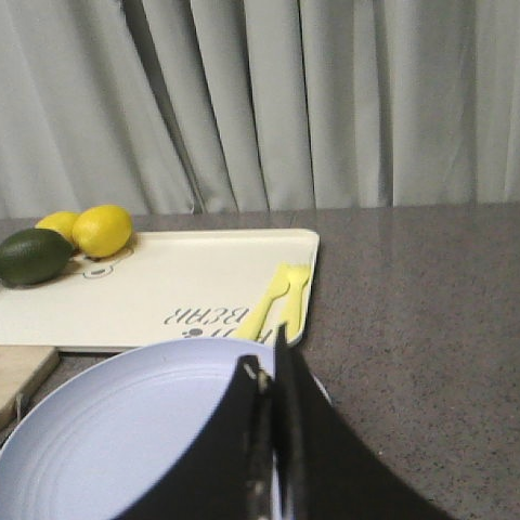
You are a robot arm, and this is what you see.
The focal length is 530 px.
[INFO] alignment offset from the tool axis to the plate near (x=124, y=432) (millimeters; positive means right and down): (-107, 199)
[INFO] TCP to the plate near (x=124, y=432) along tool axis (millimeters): 228
